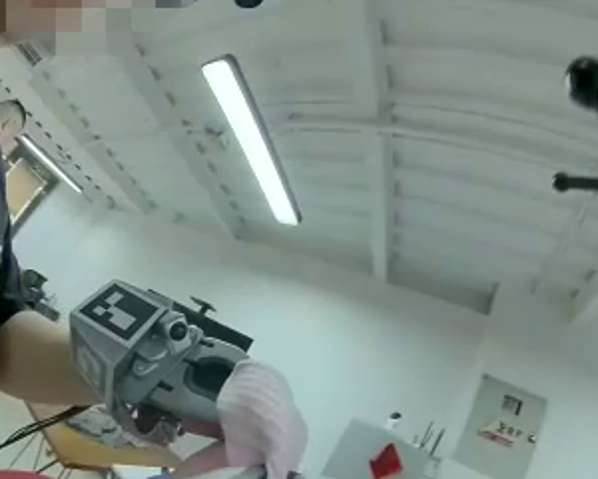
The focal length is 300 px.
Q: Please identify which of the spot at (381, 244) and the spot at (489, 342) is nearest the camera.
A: the spot at (489, 342)
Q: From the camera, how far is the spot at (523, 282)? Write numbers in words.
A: one hundred ninety-one centimetres
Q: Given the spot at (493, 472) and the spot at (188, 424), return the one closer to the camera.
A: the spot at (188, 424)
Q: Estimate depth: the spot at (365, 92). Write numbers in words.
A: one hundred forty-one centimetres
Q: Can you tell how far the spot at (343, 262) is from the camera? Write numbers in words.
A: two hundred sixty-nine centimetres
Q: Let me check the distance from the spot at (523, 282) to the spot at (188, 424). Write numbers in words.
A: two hundred forty-one centimetres
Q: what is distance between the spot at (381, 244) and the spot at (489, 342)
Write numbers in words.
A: ninety-nine centimetres
